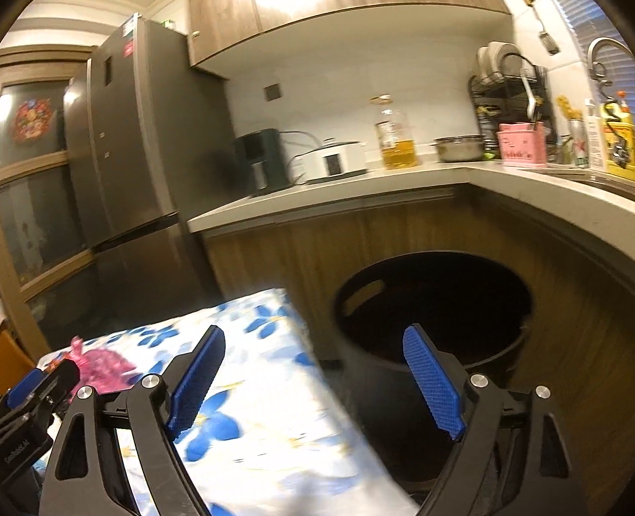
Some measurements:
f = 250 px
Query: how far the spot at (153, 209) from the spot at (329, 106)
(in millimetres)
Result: 968 mm
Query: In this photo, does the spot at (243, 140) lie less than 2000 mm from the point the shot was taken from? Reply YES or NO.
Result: YES
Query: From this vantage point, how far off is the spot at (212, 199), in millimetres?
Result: Close to 1054 mm.
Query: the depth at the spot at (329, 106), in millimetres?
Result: Maybe 1149 mm.
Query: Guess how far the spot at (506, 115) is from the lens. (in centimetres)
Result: Roughly 77.6 cm from the viewpoint.
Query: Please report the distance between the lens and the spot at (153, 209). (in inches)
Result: Close to 30.0 in.
